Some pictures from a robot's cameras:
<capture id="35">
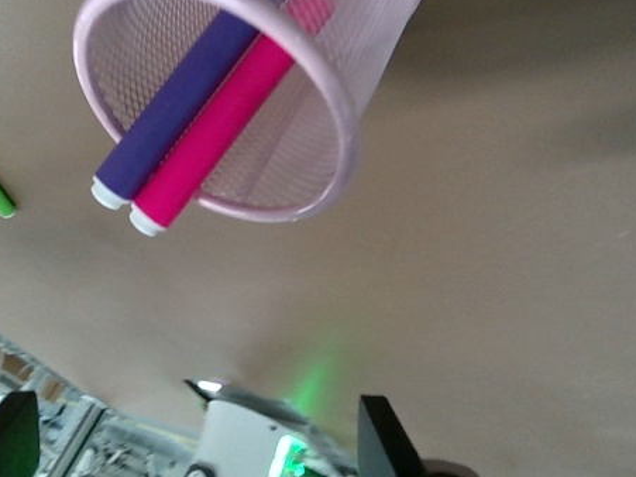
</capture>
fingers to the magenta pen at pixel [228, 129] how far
~0.083 meters
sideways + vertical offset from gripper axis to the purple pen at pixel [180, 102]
Left by 0.005 meters; up by 0.089 meters
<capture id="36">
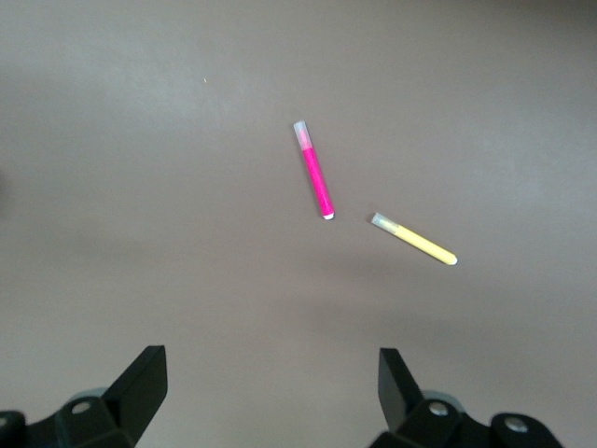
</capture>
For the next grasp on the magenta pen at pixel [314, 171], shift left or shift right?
Right
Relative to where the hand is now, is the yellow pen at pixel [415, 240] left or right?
Right
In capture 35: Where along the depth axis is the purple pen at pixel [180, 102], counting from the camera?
~0.146 meters
